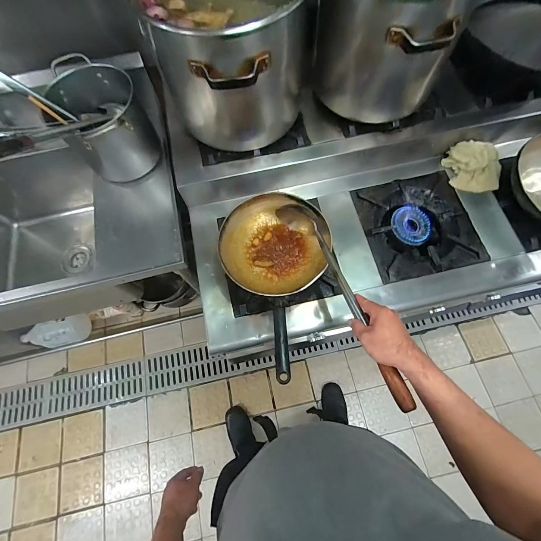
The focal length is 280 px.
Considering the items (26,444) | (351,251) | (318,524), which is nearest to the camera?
(318,524)

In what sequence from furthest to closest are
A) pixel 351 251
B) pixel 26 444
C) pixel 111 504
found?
pixel 26 444 > pixel 111 504 > pixel 351 251

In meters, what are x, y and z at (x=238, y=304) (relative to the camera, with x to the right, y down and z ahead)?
(-0.086, 0.091, 0.762)

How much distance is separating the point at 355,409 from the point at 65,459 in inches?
60.62

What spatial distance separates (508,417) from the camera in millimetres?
1477

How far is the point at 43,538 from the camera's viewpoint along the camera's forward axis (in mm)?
1373

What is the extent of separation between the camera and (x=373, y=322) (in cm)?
48.9

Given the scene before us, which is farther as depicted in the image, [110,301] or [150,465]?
[110,301]

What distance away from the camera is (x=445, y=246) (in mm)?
842

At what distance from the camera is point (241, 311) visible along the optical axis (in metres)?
0.75

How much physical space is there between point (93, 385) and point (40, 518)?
630 millimetres

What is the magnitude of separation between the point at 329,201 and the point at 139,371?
1.43 m

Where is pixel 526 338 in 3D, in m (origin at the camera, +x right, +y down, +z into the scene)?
(1.449, 0.382, 1.575)

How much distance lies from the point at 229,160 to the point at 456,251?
2.268 ft

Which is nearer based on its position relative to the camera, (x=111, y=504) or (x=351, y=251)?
(x=351, y=251)

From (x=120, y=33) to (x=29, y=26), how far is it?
0.28 m

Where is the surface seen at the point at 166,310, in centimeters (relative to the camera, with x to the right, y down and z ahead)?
(-63.5, 24.3, 174.3)

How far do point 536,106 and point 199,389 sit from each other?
1.85m

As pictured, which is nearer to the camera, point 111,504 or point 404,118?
point 404,118

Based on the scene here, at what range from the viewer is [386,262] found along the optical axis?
0.79m

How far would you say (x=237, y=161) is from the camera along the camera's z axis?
787 mm

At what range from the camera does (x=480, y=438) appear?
375 mm

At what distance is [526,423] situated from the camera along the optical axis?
147.9cm
